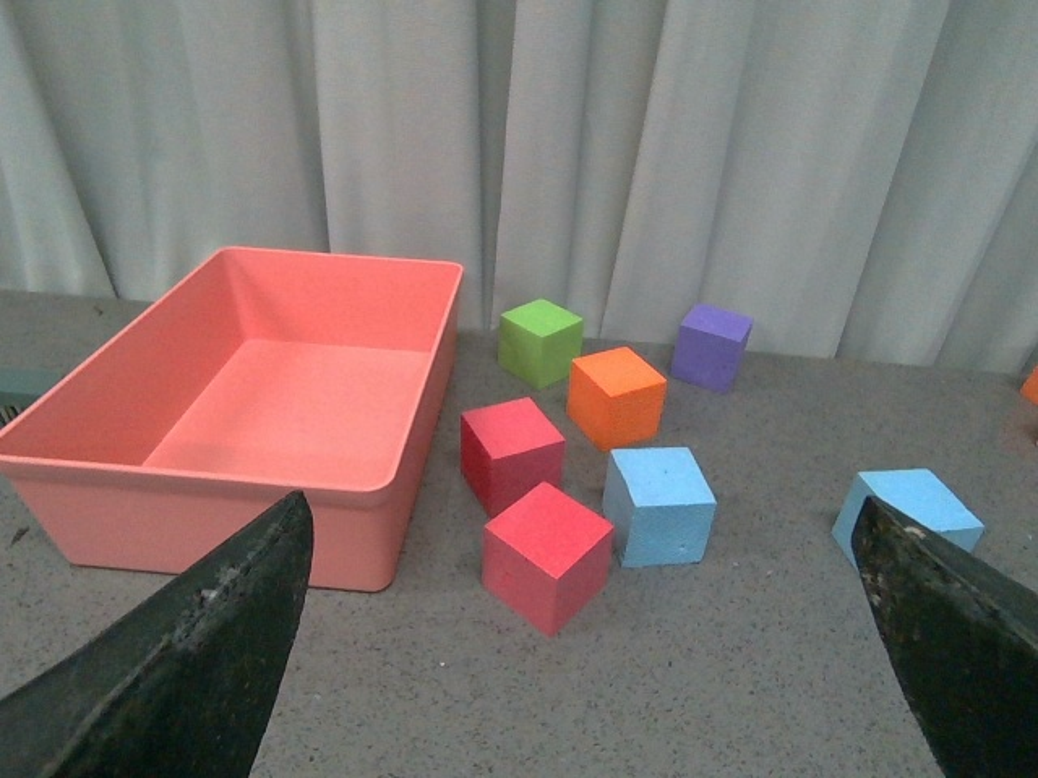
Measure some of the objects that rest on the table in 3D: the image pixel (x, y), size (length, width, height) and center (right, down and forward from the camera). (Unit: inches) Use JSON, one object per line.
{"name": "red cube", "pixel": [547, 555], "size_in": [2.4, 2.4, 2.4], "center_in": [0.7, 4.5, 16.4]}

